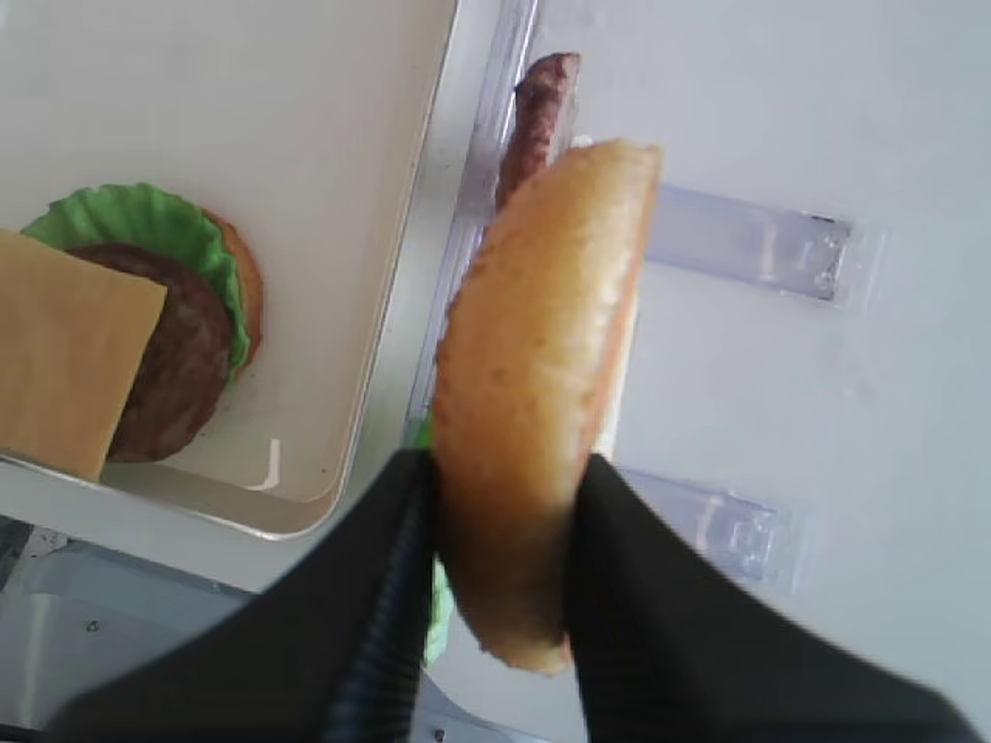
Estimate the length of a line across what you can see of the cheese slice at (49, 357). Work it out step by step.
Physical size ~ 8.5 cm
Opposite edges: (15, 455), (84, 261)
Size in the image = sqrt((84 - 15)**2 + (455 - 261)**2) = 206 px
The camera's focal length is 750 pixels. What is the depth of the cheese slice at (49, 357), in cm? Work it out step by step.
Depth = focal length * physical size / size in the image = 750 * 8.5 / 206 = 30.9 cm
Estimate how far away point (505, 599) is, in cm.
11.1
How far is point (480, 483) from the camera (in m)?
0.102
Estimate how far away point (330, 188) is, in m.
0.350
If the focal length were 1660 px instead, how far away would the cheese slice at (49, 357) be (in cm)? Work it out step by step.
Depth = focal length * physical size / size in the image = 1660 * 8.5 / 206 = 68.5 cm
